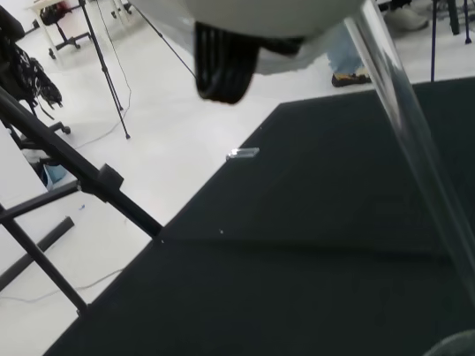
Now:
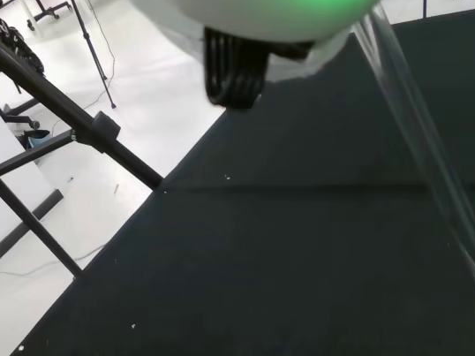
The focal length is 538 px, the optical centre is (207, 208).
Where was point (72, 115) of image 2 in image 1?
[79, 168]
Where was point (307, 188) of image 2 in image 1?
[293, 247]
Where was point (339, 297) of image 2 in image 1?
out of view
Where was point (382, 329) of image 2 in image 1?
out of view
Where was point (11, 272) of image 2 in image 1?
[19, 298]
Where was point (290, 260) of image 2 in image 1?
[272, 317]
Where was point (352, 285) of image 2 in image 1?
[325, 347]
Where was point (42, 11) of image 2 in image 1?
[64, 41]
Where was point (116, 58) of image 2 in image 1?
[133, 90]
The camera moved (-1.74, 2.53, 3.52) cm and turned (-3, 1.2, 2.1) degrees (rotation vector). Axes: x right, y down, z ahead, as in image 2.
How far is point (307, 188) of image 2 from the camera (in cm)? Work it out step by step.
In image 1: (293, 247)
Lens distortion: small
Without the rotation = (293, 247) rotated by (3, -1.2, -2.1) degrees = (282, 216)
Shift in y = 216 - 188 = 28 px
Pixels from centre = 216 - 208 = 8 px
Depth = (focal length × move down - pixels from centre × move ahead) / shift = (538 × 2.53 - 8 × 3.52) / 28 = (1361.14 - 28.16) / 28 = 1332.98 / 28 = 47.6 cm
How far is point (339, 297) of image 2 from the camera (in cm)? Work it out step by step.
In image 1: out of view, so can't triangulate
Estimated depth ≈ 36.8 cm
